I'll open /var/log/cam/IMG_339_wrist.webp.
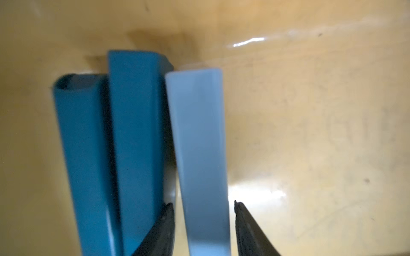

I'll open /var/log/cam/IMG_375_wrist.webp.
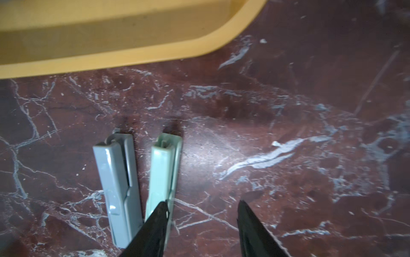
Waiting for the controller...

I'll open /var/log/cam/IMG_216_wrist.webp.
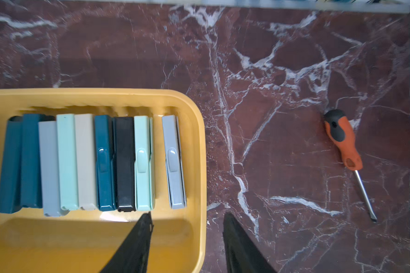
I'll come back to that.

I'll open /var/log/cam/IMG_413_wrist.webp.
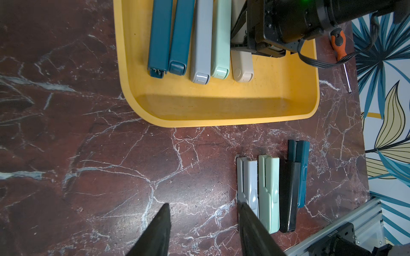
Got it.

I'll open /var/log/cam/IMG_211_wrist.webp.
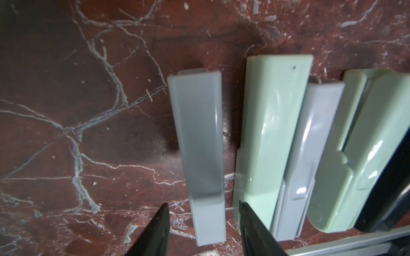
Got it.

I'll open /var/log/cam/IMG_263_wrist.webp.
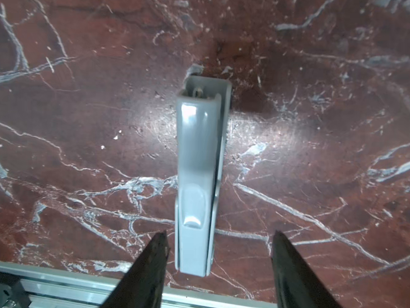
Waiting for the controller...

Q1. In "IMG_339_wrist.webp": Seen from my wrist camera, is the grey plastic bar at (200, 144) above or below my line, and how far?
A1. 0.050 metres up

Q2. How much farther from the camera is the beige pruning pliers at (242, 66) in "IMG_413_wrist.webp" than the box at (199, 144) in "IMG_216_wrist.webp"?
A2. 0.043 metres

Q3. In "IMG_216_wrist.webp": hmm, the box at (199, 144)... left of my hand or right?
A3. Right

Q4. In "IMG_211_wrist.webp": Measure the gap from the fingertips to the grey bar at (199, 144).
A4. Approximately 0.042 metres

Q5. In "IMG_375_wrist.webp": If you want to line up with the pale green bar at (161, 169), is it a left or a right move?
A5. Left

